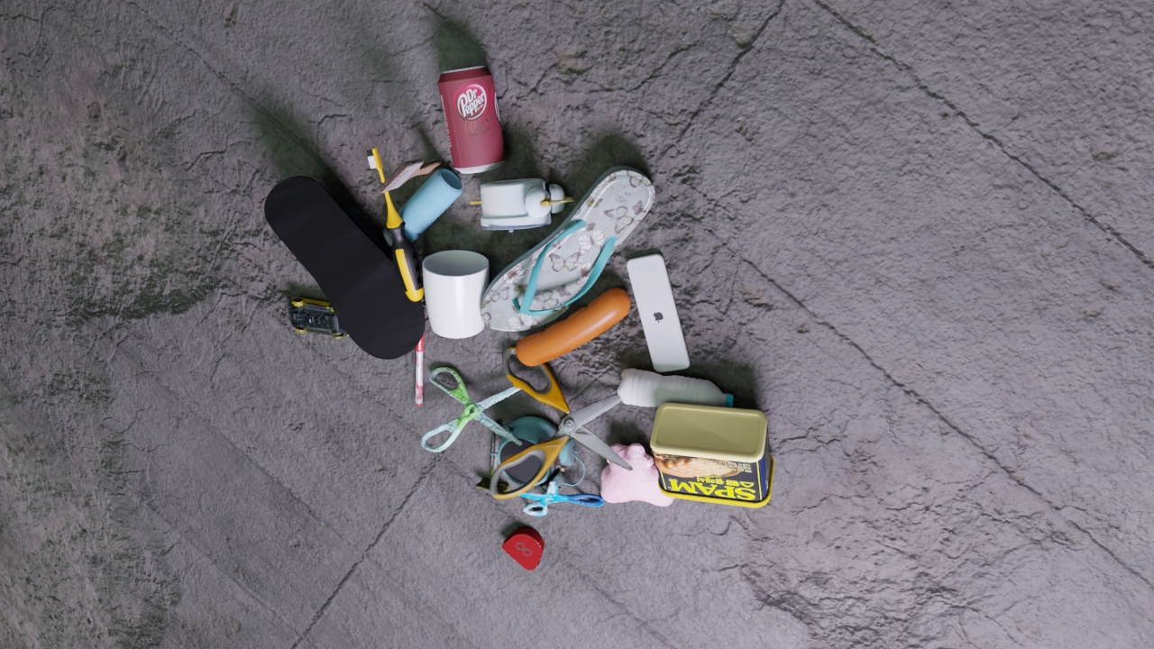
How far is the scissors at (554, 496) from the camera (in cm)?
109.9
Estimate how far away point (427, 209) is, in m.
1.010
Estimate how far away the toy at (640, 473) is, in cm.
105.5
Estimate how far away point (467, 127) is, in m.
0.920
